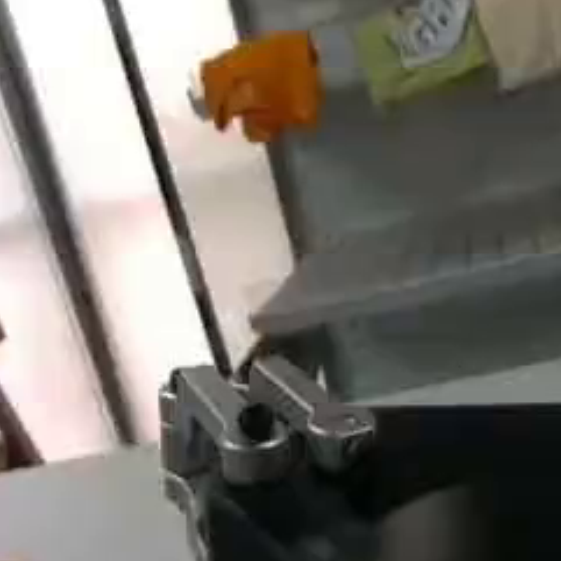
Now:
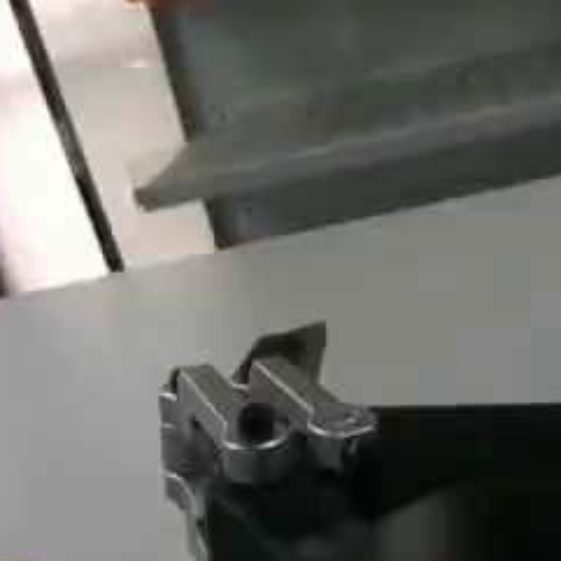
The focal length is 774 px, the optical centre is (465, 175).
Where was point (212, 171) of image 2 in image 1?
[319, 300]
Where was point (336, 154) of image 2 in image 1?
[440, 285]
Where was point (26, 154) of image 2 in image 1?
[148, 272]
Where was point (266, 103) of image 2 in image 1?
[371, 226]
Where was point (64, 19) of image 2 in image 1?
[187, 147]
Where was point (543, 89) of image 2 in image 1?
out of view
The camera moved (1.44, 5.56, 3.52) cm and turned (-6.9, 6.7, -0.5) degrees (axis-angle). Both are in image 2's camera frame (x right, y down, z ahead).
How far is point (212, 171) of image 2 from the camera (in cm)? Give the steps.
In image 1: (319, 300)
Lens distortion: small
Without the rotation = (319, 300) rotated by (6.9, -6.7, 0.5) degrees = (224, 206)
Disparity in y = 206 - 171 = 35 px
Pixels from centre = 206 - 175 = 31 px
Depth = (focal length × move down - pixels from centre × move ahead) / disparity = (774 × 5.56 - 31 × 3.52) / 35 = (4303.44 - 109.12) / 35 = 4194.32 / 35 = 119.8 cm
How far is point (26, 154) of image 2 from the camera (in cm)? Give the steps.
In image 1: (148, 272)
Lens distortion: small
Without the rotation = (148, 272) rotated by (6.9, -6.7, 0.5) degrees = (39, 178)
Disparity in y = 178 - 154 = 24 px
Pixels from centre = 178 - 175 = 3 px
Depth = (focal length × move down - pixels from centre × move ahead) / disparity = (774 × 5.56 - 3 × 3.52) / 24 = (4303.44 - 10.56) / 24 = 4292.88 / 24 = 178.9 cm
